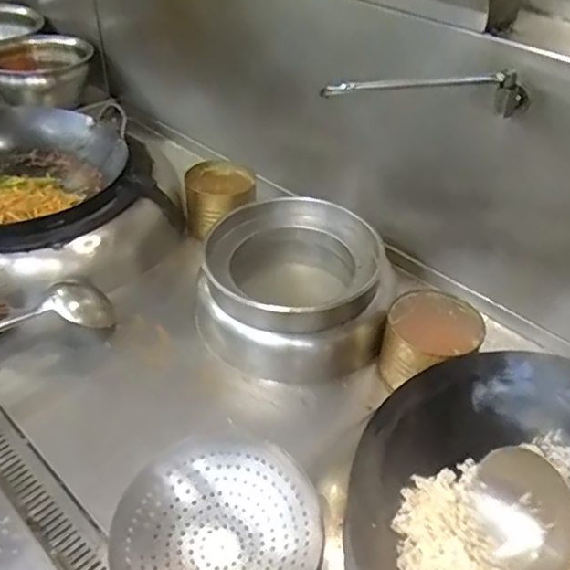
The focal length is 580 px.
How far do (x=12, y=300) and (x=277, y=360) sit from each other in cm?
51.2

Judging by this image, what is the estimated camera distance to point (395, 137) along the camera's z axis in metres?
1.217

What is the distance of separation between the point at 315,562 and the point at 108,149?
0.992 meters

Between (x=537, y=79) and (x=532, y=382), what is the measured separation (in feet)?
1.425

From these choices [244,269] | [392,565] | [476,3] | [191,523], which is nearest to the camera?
[392,565]

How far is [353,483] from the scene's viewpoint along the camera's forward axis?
66.0 centimetres

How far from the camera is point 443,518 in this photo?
2.238 feet

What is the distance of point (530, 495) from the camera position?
67.1cm

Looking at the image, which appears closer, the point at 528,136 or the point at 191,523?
the point at 191,523

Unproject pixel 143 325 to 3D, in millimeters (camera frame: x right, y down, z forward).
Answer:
(-267, 77, 1109)

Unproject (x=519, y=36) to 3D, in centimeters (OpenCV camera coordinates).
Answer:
(36.7, -39.0, 91.2)

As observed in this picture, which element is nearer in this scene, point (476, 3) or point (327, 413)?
point (476, 3)

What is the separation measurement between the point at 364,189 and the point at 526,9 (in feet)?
1.641

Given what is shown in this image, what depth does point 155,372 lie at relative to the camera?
1.016 meters

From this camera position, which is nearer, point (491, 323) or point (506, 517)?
point (506, 517)

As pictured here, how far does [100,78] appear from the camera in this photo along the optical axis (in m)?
1.666

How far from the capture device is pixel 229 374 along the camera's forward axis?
99.7cm

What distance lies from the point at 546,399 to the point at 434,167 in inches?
21.81

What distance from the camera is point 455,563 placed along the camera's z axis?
62.9cm

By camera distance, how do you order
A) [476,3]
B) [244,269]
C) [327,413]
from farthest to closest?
1. [244,269]
2. [327,413]
3. [476,3]

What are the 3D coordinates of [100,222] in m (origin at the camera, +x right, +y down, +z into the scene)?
(-0.355, -0.121, 1.133)

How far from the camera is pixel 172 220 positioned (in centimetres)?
124.3

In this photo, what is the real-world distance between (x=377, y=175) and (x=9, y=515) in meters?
0.952
